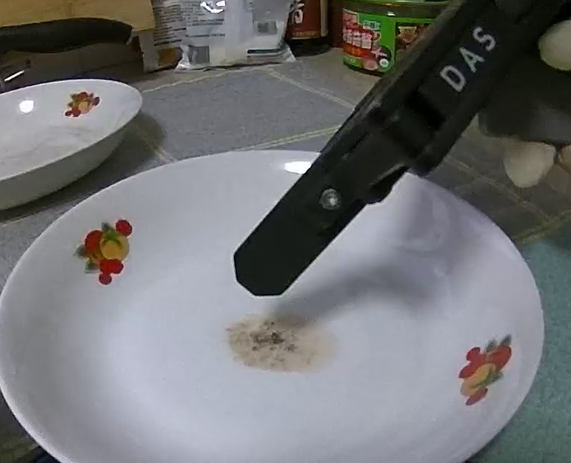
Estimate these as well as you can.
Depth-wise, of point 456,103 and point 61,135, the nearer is point 456,103.
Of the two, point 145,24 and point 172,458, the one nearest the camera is point 172,458.
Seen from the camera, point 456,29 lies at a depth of 12.2 cm.
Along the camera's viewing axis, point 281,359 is 18.0 cm out.
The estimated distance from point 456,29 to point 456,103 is 2.0 cm.
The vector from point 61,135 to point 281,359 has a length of 26.8 cm.
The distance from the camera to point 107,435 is 14.2 cm.
